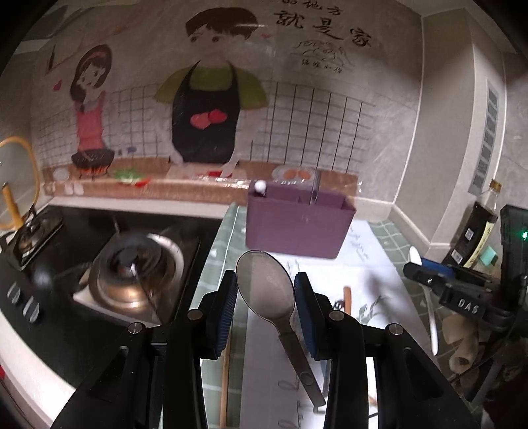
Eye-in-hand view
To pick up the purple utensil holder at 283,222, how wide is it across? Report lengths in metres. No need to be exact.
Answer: About 0.18 m.
